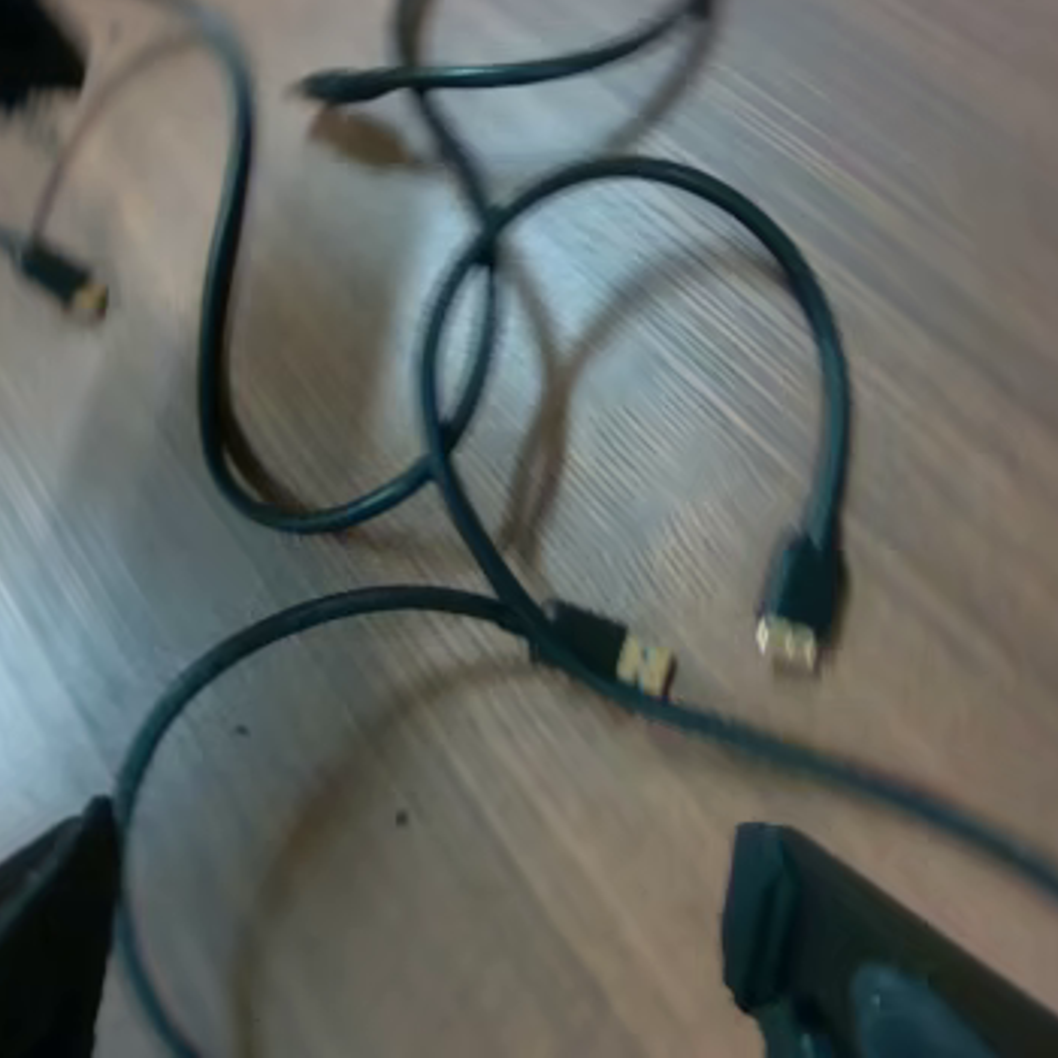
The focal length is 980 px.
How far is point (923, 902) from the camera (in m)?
0.198
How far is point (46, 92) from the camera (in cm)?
23.0
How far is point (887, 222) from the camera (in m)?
0.241
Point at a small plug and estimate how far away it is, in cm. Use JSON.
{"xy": [802, 593], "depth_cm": 21.8}
